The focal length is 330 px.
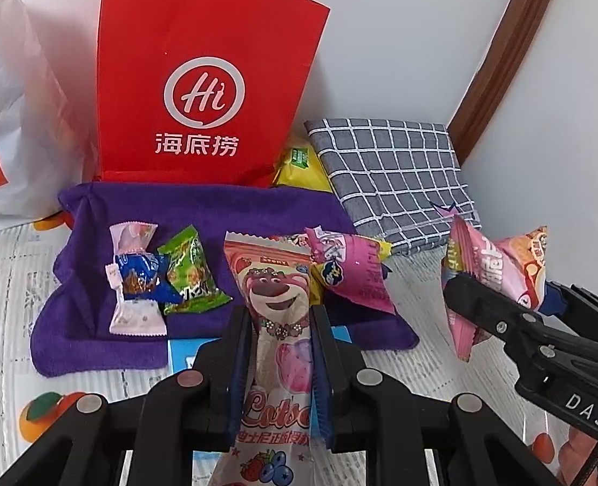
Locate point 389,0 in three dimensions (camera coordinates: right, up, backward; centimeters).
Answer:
(14.6, 36.6, -39.5)

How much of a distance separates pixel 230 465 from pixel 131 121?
0.33 m

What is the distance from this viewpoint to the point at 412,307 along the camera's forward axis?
1.351 feet

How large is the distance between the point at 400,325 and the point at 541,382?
0.850ft

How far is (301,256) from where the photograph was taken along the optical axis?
0.14m

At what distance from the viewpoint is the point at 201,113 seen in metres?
0.32

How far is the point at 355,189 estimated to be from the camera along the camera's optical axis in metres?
0.45

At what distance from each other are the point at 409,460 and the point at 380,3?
538mm

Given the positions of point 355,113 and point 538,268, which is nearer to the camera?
point 538,268

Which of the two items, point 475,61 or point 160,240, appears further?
point 475,61

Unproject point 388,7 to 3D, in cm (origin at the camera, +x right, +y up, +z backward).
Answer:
(14.6, 35.8, -40.4)

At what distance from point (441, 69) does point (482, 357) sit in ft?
1.68

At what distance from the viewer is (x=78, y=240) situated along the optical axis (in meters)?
0.28

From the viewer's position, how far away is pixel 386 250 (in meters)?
0.38

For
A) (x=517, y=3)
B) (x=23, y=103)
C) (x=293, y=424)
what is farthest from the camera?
(x=517, y=3)

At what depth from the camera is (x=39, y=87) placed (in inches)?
8.64

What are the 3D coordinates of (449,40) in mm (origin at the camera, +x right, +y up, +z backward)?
(288, 369, -486)

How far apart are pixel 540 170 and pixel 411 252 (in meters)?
0.36

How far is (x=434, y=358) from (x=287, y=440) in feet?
1.12

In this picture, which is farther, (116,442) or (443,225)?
(443,225)

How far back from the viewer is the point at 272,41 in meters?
0.28

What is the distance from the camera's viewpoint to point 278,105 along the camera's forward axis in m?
0.35

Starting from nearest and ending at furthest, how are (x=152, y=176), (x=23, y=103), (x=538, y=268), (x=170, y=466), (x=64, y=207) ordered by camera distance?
(x=170, y=466), (x=538, y=268), (x=23, y=103), (x=64, y=207), (x=152, y=176)
